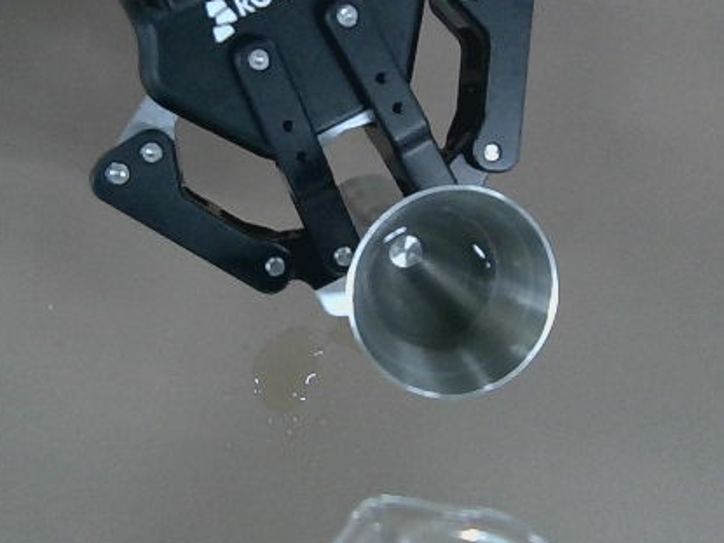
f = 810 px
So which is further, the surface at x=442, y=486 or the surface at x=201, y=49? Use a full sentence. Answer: Of the surface at x=442, y=486 and the surface at x=201, y=49, the one farther from the camera is the surface at x=442, y=486.
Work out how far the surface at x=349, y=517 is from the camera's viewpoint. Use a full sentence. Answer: The camera is separated from the surface at x=349, y=517 by 37.7 centimetres.
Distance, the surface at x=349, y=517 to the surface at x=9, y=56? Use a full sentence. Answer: Going straight from the surface at x=349, y=517 to the surface at x=9, y=56 covers 27.3 centimetres.
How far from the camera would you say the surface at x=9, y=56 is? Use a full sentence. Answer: In camera coordinates, the surface at x=9, y=56 has a depth of 38.7 centimetres.
